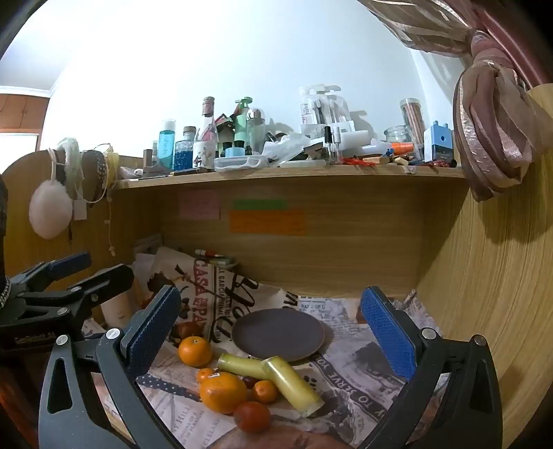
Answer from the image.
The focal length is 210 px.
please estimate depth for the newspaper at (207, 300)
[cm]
Close to 48.0 cm.
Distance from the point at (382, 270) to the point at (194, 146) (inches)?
Around 20.8 in, point to point.
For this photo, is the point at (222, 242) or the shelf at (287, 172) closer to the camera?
The shelf at (287, 172) is nearer.
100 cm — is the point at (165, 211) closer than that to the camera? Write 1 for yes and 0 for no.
1
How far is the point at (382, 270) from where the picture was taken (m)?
Roughly 0.491 m.
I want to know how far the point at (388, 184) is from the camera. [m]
It's roughly 0.457 m from the lens.
